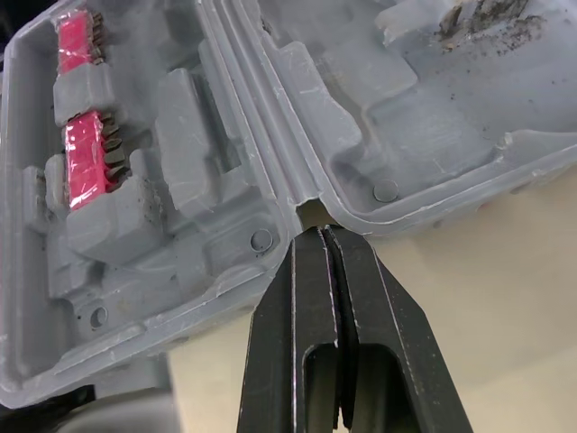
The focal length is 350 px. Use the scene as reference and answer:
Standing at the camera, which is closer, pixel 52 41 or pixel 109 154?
pixel 109 154

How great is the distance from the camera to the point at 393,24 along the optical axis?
0.425ft

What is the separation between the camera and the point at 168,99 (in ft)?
0.470

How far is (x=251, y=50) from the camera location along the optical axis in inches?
5.05

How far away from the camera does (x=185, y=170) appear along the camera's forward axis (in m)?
0.126

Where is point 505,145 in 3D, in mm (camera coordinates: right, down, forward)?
(59, -20, 96)

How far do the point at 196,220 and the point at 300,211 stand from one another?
0.045 m

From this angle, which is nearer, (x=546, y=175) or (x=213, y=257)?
(x=546, y=175)

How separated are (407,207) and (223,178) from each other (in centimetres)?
6.5

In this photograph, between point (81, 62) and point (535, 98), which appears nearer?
point (535, 98)

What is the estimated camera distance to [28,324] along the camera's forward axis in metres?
0.121

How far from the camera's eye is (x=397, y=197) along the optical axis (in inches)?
4.38

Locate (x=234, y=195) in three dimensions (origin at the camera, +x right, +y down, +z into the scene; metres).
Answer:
(-0.019, -0.008, 0.123)

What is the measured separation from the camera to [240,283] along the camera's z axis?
0.328ft

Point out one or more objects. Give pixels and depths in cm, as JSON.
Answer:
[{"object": "hinge notch", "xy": [321, 233], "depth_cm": 9.1}]

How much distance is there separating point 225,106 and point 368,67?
5.6 cm

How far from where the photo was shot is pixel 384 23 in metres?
0.131
